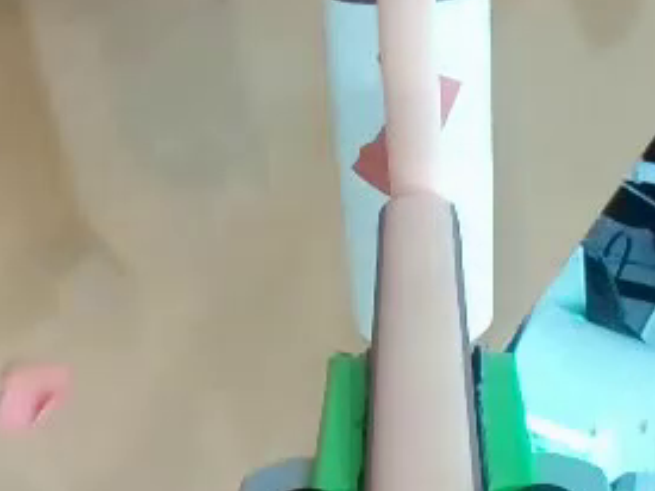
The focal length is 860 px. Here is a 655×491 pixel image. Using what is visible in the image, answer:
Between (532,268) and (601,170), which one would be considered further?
(601,170)

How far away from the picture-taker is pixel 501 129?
1.524 ft

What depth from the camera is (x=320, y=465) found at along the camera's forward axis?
130mm

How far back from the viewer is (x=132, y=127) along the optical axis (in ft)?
0.89

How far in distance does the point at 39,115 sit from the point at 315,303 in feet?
0.52

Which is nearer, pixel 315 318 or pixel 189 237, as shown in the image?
pixel 189 237

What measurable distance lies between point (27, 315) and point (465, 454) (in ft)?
0.56

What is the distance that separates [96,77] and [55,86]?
0.01 meters

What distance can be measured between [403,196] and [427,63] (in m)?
0.03

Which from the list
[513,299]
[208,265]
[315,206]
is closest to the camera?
[208,265]

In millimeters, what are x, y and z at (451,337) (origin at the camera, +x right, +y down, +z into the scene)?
(21, 16, 145)

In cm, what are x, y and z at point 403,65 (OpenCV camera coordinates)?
(1.4, -3.4, 16.0)

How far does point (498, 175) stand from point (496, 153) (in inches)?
0.50

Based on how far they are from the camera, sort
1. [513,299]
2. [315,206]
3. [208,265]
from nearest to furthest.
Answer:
[208,265]
[315,206]
[513,299]

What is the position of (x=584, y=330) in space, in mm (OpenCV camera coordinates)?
(235, 80, 769)

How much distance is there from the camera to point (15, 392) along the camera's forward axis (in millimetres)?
254

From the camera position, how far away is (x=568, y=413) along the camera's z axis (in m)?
0.72

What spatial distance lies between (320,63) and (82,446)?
16.9cm

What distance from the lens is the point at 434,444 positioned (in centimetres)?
12.5

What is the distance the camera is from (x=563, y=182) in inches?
21.54

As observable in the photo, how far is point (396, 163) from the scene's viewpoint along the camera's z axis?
17.1 centimetres

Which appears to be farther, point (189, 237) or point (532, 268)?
point (532, 268)

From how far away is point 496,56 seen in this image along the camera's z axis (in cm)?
44.4
